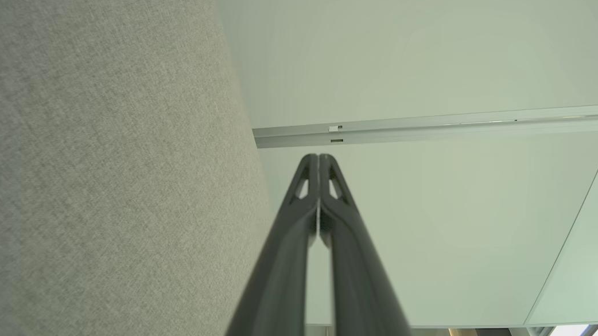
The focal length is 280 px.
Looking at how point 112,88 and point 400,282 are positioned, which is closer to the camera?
point 112,88

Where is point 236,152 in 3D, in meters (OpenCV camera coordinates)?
(-0.082, -0.021, 0.369)

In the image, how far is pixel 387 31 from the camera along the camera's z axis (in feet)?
1.95

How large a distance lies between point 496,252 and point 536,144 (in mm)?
443

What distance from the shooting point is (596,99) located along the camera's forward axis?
621 mm

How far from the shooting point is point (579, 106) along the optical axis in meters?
0.64

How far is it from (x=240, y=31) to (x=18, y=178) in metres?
0.60

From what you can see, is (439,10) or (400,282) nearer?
(439,10)

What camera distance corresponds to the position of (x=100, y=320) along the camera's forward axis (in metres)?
0.17

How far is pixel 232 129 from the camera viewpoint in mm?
357

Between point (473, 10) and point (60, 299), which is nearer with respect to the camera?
point (60, 299)

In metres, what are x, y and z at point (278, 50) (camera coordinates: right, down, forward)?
(-0.048, -0.281, 0.646)

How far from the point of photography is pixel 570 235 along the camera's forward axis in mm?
877

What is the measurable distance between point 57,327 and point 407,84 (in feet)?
2.32

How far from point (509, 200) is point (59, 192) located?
1031mm

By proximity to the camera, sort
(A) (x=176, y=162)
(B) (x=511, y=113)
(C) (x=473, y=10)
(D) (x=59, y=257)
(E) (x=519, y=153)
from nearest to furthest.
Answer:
1. (D) (x=59, y=257)
2. (A) (x=176, y=162)
3. (C) (x=473, y=10)
4. (B) (x=511, y=113)
5. (E) (x=519, y=153)

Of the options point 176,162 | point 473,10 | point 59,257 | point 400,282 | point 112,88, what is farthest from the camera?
point 400,282

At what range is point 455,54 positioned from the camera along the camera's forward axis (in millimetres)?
605

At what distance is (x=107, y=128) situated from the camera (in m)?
0.17

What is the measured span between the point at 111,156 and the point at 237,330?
0.16 meters

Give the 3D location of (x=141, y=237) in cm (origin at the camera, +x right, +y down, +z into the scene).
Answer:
(-10.9, 4.8, 19.7)

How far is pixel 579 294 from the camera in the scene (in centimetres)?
104.0

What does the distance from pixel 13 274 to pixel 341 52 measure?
2.113 feet
